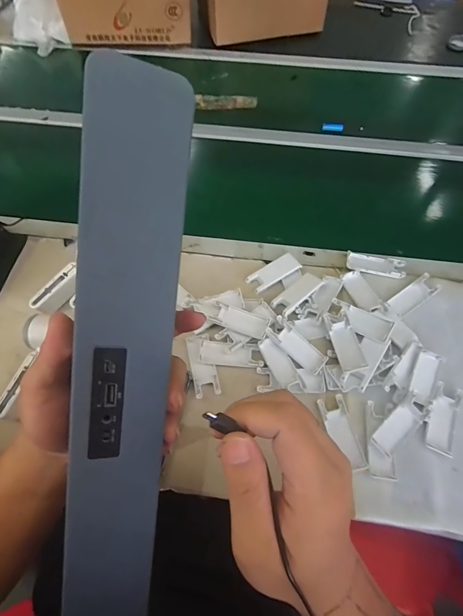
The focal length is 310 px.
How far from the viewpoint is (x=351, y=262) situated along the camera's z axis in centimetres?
57.2

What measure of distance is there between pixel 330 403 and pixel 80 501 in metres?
0.379

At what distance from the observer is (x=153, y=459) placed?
20.5 cm

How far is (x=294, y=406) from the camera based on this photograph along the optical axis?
17.3 cm

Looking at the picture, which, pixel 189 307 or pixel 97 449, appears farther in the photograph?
pixel 189 307

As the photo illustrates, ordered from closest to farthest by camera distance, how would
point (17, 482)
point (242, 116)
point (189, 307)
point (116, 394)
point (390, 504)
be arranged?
point (116, 394) → point (17, 482) → point (390, 504) → point (189, 307) → point (242, 116)

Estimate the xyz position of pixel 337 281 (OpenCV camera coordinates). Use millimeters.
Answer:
(193, -46, 559)

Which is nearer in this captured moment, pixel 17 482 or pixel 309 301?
pixel 17 482

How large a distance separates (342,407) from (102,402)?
0.379m

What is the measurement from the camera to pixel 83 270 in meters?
0.172

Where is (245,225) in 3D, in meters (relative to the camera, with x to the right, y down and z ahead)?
(0.034, -0.203, 0.772)

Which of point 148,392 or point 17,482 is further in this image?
point 17,482

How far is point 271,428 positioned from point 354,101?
109.1 cm

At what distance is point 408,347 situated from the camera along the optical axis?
490 millimetres

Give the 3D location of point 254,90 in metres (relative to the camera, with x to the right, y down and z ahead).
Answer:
(0.066, -0.615, 0.904)

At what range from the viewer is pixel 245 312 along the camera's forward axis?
1.710 ft

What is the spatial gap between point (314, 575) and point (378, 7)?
151.3 centimetres

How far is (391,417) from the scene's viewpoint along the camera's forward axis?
44.3 centimetres

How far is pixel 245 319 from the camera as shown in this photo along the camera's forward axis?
0.522 metres

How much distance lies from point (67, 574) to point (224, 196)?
73.3 centimetres

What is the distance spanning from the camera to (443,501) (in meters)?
0.414

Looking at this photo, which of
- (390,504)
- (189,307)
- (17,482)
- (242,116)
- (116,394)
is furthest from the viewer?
(242,116)

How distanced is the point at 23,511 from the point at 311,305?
455 mm
